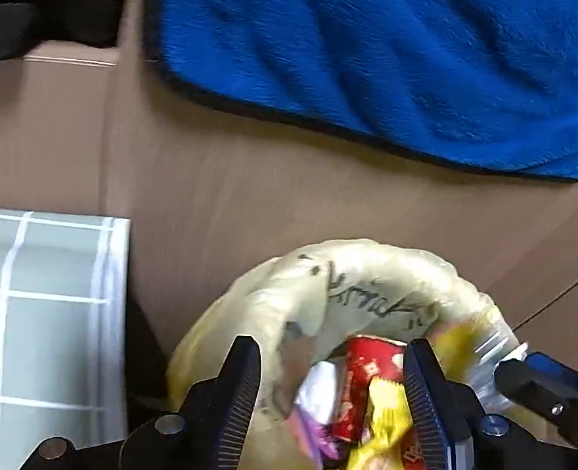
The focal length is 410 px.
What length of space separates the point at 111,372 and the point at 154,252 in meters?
0.100

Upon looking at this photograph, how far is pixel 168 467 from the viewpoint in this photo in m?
0.064

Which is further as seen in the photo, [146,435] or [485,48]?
[485,48]

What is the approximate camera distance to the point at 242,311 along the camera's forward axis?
20.8 cm

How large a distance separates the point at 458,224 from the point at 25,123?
11.77 inches

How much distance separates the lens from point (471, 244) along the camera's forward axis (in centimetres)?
33.0

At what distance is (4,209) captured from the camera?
0.187 meters

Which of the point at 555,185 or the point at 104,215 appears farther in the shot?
the point at 555,185

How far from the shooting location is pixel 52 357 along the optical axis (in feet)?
0.508

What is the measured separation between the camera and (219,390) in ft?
0.305

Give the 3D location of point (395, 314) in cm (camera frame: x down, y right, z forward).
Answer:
(6.1, 8.0, 29.7)

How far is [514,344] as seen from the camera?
0.263 metres

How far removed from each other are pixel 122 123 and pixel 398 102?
5.13 inches

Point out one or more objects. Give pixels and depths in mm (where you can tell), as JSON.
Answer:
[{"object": "yellow wrapper", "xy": [381, 461]}, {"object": "yellowish trash bag", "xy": [381, 271], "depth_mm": 268}, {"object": "desk", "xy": [20, 323], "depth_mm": 156}]

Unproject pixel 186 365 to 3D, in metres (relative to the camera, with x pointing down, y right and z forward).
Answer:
(0.068, -0.055, 0.201)

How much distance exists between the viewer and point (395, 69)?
16.4 centimetres

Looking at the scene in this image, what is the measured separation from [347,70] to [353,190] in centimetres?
9.3

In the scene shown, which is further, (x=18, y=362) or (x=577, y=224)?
(x=577, y=224)
